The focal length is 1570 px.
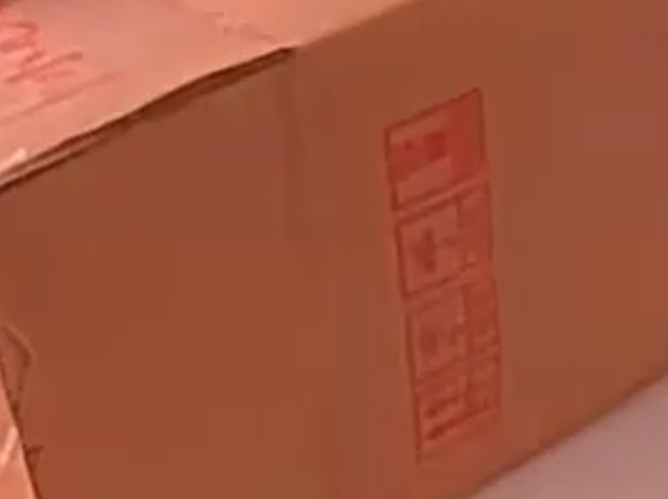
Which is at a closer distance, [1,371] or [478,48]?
[1,371]

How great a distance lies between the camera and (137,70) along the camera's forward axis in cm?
53.8

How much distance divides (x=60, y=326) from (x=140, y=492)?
0.287ft

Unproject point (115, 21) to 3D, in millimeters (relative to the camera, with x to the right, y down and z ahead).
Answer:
(-81, -84, 577)

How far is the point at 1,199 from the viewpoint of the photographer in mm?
499

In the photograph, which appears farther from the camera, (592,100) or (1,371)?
(592,100)

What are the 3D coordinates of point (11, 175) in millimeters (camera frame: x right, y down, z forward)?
(-102, -24, 499)

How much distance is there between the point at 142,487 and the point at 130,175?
0.428 ft

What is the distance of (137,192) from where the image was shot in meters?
0.53

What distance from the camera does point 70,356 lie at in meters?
0.54

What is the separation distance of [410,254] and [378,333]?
0.04m

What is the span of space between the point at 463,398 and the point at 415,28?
0.590 feet

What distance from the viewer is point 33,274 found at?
1.694ft

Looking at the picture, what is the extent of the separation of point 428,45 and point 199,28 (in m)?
0.08

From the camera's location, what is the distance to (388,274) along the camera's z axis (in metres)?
0.61

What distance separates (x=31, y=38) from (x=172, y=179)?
87 millimetres

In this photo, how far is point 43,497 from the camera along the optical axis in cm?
56.2

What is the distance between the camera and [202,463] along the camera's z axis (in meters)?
0.60

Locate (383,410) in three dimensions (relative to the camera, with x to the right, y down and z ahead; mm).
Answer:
(20, 66, 648)

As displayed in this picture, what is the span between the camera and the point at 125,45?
1.831 feet
